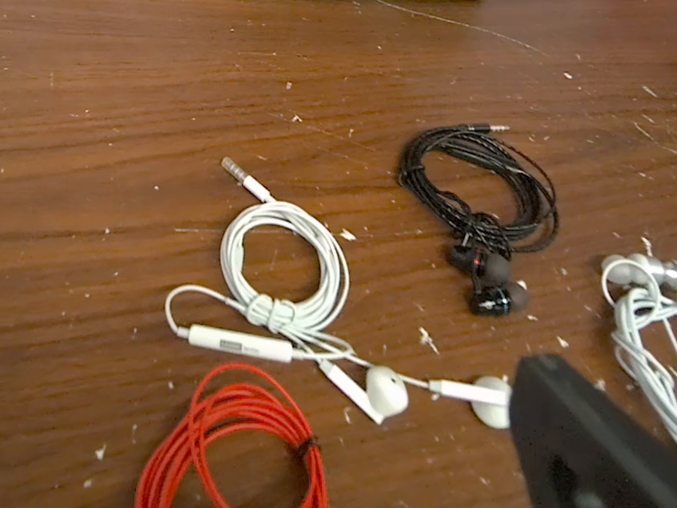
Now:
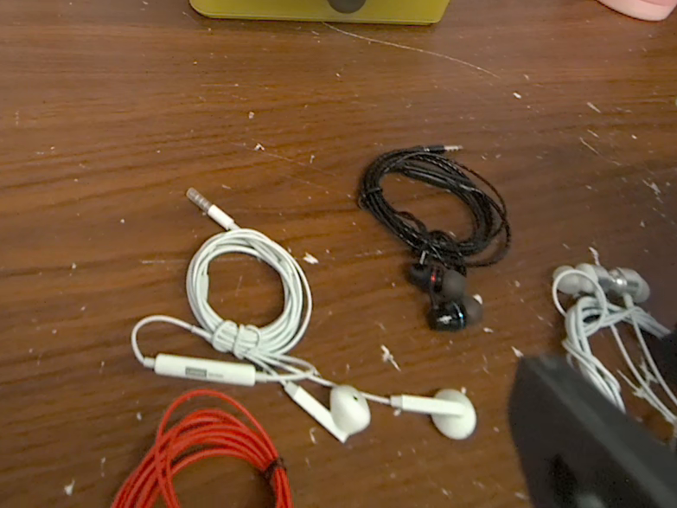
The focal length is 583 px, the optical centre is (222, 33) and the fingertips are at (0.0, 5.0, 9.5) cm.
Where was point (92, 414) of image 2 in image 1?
[124, 381]
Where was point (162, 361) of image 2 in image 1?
[196, 332]
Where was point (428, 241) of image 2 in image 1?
[472, 223]
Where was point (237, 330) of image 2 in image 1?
[272, 304]
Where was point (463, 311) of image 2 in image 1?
[507, 297]
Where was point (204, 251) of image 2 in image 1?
[240, 222]
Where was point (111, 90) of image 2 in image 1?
[147, 55]
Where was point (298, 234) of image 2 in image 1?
[336, 209]
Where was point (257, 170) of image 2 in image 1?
[294, 142]
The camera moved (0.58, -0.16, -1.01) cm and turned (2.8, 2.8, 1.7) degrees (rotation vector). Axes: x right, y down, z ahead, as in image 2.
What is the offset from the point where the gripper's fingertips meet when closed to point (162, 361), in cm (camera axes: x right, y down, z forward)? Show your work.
In image 1: (196, 332)
Lens distortion: small
Without the rotation = (196, 332) rotated by (-2.8, -2.8, -1.7) degrees = (176, 371)
Disparity in x = 176 - 162 = 14 px
Pixels from centre = 176 - 222 = -46 px
Depth = (focal length · move right - pixels from centre · move ahead) / disparity = (583 · 0.58 - (-46) · (-1.01)) / 14 = (338.14 - 46.46) / 14 = 291.68 / 14 = 20.8 cm
Right of the camera ≈ -2.1 cm
Down from the camera ≈ 10.8 cm
Offset = (right, down, depth) - fingertips = (-2.1, 10.8, 20.8) - (0.0, 5.0, 9.5) = (-2.1, 5.8, 11.3) cm
Between the fingers? no
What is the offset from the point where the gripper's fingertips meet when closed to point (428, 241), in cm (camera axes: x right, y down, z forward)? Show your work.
In image 1: (472, 223)
Lens distortion: small
Without the rotation = (472, 223) rotated by (-2.8, -2.8, -1.7) degrees = (449, 244)
Disparity in x = 449 - 428 = 21 px
Pixels from centre = 449 - 222 = 227 px
Depth = (focal length · move right - pixels from centre · move ahead) / disparity = (583 · 0.58 - 227 · (-1.01)) / 21 = (338.14 - (-229.27)) / 21 = 567.41 / 21 = 27.0 cm
Right of the camera ≈ 9.5 cm
Down from the camera ≈ 8.9 cm
Offset = (right, down, depth) - fingertips = (9.5, 8.9, 27.0) - (0.0, 5.0, 9.5) = (9.5, 3.9, 17.5) cm
Between the fingers? no
